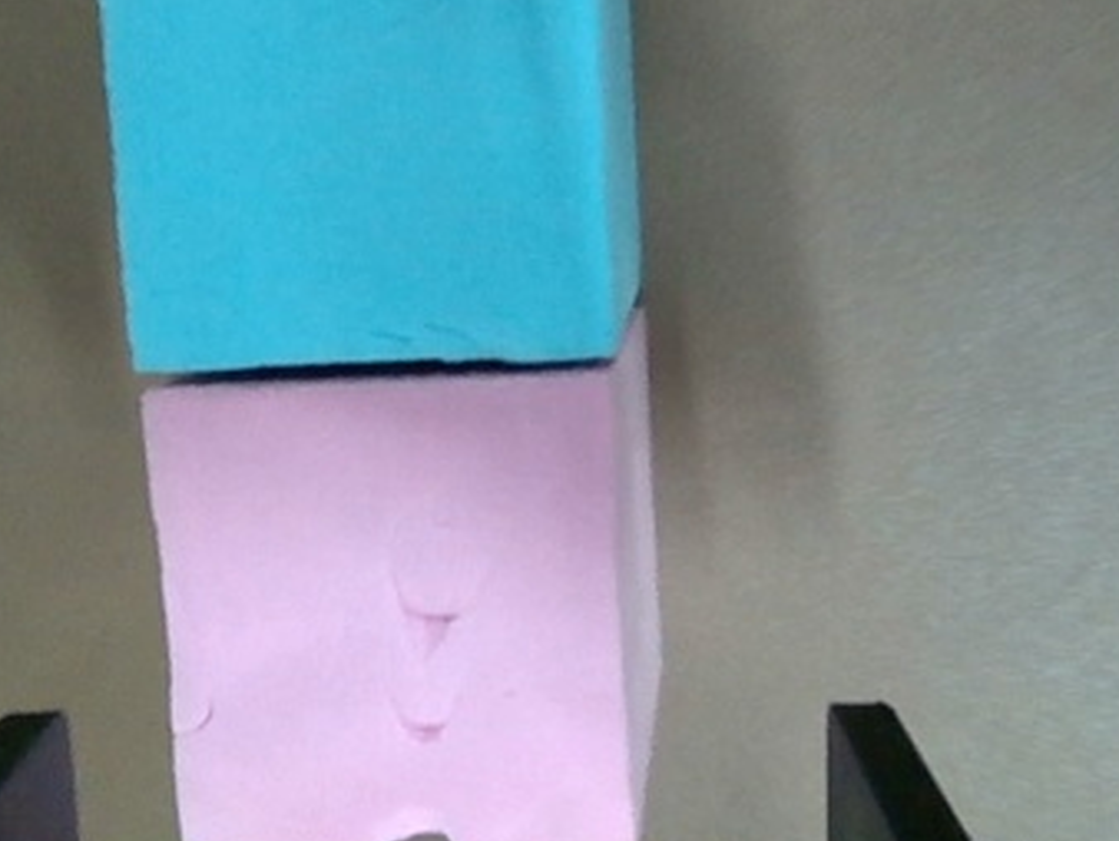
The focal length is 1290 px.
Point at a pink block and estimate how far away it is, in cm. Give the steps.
Position in the image: (408, 557)
Endpoints: (393, 374), (415, 833)
Span in pixels = sqrt((415 - 393)^2 + (833 - 374)^2) = 460 px
Real span ≈ 6.0 cm
Distance from the camera = focal length * real span / span in pixels = 1290 * 6.0 / 460 = 16.8 cm
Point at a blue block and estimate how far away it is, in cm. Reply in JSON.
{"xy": [372, 67], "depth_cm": 15.0}
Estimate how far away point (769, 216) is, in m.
0.205
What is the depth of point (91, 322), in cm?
22.2
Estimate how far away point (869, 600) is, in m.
0.210
